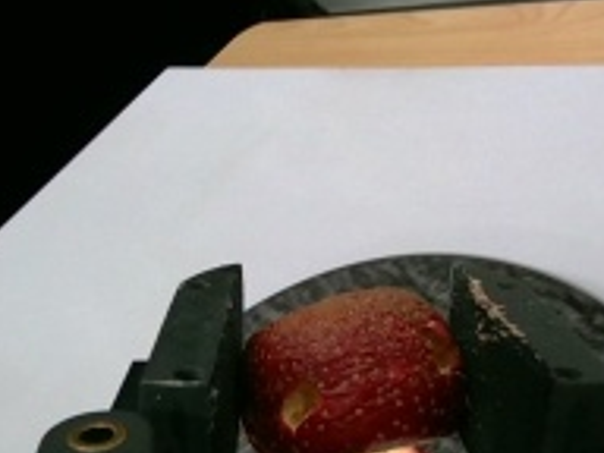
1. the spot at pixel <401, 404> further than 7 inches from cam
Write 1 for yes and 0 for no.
0
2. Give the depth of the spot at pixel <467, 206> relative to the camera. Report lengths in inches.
12.2 inches
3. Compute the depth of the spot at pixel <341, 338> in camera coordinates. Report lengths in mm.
92 millimetres
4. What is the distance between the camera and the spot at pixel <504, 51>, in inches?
16.2 inches
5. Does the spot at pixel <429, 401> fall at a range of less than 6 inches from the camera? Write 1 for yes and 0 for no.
1
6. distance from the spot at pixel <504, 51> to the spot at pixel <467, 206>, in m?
0.145 metres
